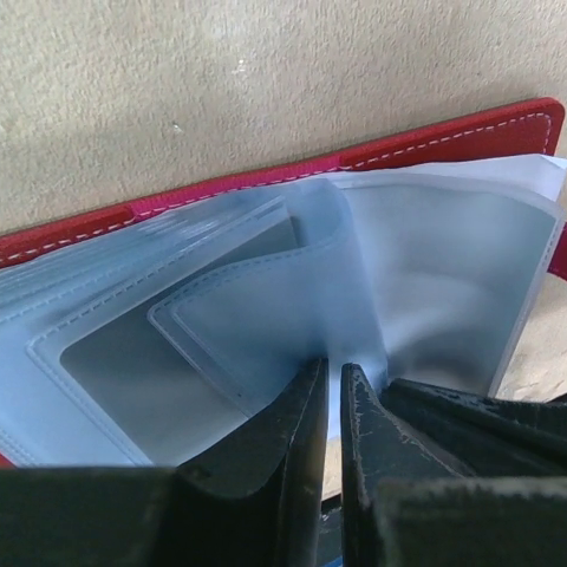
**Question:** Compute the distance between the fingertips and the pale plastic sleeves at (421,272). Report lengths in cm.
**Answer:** 4 cm

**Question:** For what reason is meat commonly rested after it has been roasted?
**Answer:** Resting allows the juices to redistribute, so that the meat remains moist when carved.

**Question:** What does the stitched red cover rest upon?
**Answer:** A beige textured surface

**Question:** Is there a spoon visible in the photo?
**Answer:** No, there is no spoon visible in the photo.

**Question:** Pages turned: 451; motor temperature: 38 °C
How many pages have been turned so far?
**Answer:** 451 pages

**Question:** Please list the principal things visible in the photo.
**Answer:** Red and pink holder, clear plastic sleeves, black gripper, beige surface

